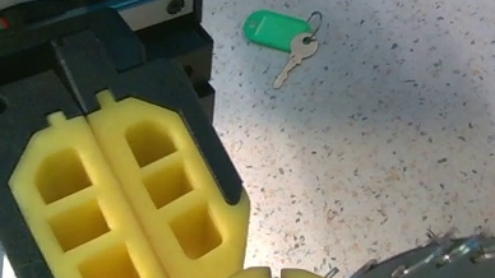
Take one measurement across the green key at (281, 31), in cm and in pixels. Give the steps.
True size ≈ 2.3 cm
Opposite edges: (281, 50), (282, 14)
Apparent size = √((282 - 281)² + (50 - 14)²) = 36 px
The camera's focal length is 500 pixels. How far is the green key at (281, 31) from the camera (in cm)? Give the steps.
Depth = focal length × true size / apparent size = 500 × 2.3 / 36 = 31.9 cm
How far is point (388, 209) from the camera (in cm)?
23.5
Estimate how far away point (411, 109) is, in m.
0.255
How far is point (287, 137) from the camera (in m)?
0.276
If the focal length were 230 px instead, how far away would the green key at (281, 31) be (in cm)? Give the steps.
Depth = focal length × true size / apparent size = 230 × 2.3 / 36 = 14.7 cm
